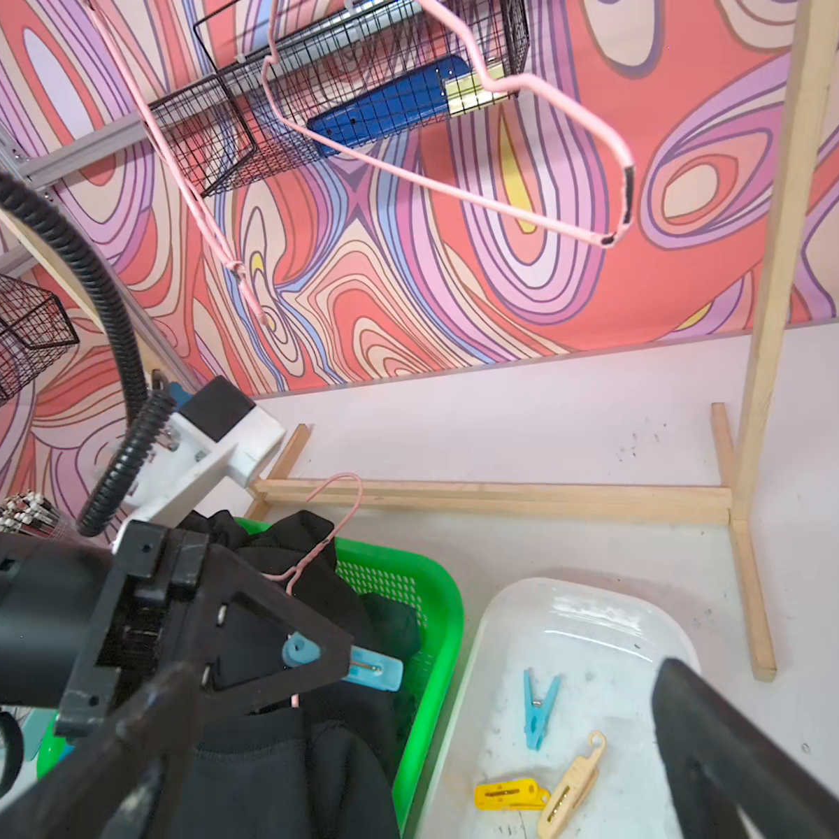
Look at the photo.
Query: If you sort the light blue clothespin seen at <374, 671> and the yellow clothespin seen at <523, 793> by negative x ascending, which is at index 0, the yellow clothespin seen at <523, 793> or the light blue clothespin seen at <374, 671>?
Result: the yellow clothespin
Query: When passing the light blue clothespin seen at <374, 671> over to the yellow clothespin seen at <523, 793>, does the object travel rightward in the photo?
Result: yes
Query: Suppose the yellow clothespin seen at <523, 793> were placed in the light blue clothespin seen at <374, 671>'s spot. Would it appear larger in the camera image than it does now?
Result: yes
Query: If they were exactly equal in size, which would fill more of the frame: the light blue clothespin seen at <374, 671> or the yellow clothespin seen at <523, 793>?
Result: the light blue clothespin
